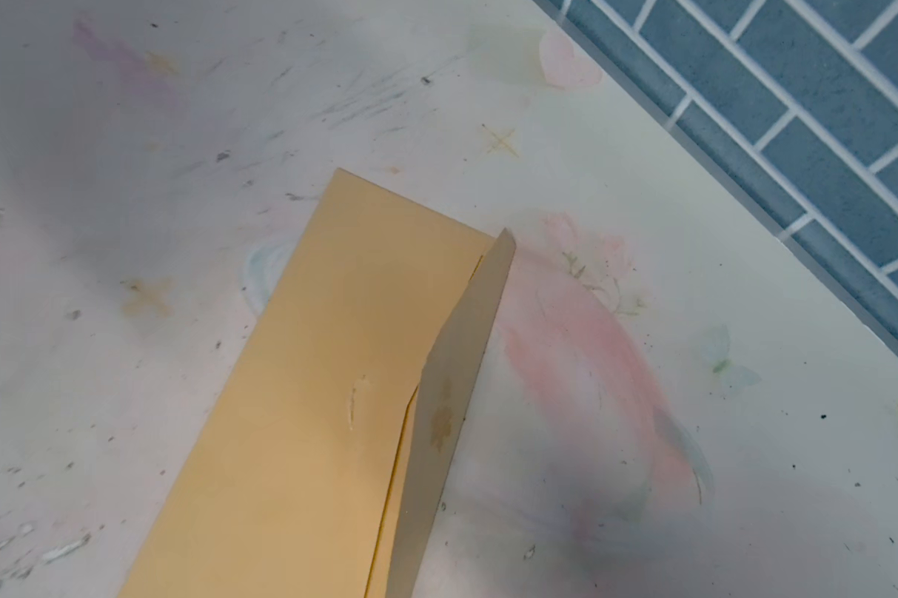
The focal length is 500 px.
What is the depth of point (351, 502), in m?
0.232
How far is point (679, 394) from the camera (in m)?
0.300
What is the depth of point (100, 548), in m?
0.203
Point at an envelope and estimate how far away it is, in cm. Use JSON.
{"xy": [295, 519], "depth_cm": 22.4}
